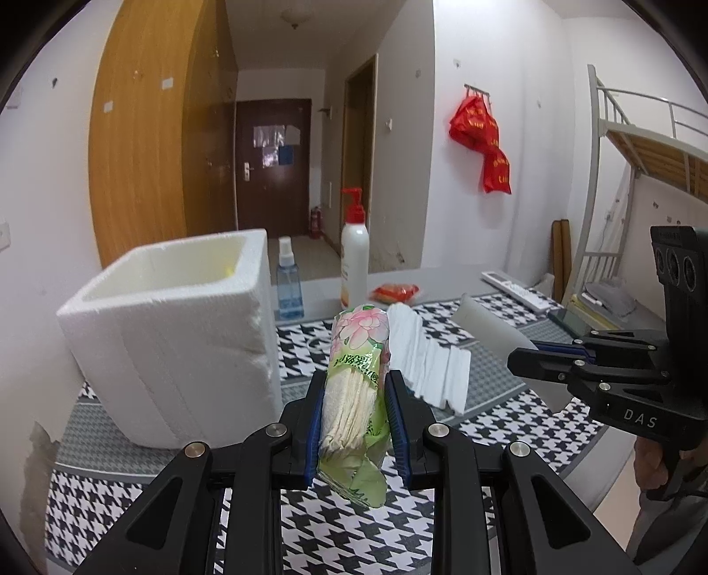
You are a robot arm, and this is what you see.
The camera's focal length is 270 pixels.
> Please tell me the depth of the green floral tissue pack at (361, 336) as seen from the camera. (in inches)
4.3
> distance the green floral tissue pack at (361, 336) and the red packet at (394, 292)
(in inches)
14.8
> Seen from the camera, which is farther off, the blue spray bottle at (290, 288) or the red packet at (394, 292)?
red packet
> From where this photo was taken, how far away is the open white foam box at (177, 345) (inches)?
6.0
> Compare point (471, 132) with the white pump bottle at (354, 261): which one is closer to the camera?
white pump bottle at (354, 261)
